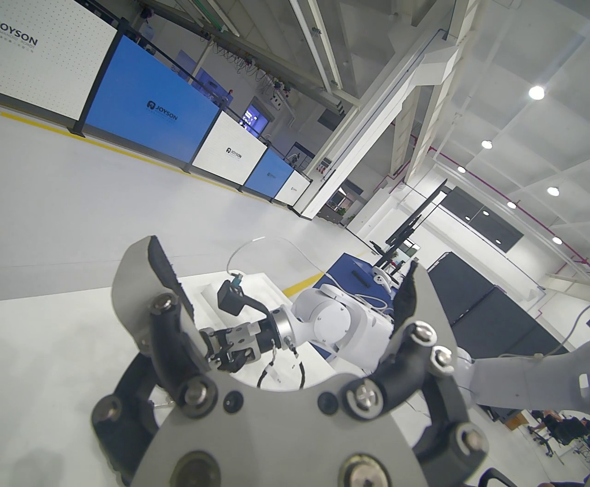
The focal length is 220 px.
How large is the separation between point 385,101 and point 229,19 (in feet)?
12.158

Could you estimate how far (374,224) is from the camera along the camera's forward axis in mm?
6981

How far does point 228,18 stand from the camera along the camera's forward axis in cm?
429.8

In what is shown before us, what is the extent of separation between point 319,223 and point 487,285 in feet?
13.054

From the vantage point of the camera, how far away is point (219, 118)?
3.164 metres

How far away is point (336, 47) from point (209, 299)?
20.739 ft

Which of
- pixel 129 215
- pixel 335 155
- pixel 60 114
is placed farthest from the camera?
pixel 335 155

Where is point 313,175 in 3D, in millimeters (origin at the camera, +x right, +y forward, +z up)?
(755, 5242, 1713)

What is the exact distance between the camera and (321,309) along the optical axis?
0.374 metres

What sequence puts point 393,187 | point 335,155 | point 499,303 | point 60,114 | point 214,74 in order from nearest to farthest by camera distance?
point 60,114 → point 499,303 → point 335,155 → point 214,74 → point 393,187

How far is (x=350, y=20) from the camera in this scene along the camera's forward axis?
400.9 centimetres

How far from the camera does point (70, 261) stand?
111.7 centimetres

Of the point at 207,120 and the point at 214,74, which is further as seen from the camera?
the point at 214,74

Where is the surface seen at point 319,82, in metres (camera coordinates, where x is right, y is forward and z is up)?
(0.859, 4.943, 3.807)

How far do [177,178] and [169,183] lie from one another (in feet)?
1.139

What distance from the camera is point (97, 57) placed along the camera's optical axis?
5.976 feet

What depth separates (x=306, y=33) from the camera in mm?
3961

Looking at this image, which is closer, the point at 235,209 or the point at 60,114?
the point at 60,114

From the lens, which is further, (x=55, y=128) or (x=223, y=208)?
(x=223, y=208)

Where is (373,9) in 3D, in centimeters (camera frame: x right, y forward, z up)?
(162.7, 358.3, 423.3)

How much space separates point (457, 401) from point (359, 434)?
43 millimetres

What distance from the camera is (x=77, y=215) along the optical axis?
4.567ft

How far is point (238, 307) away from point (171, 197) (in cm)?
250.9
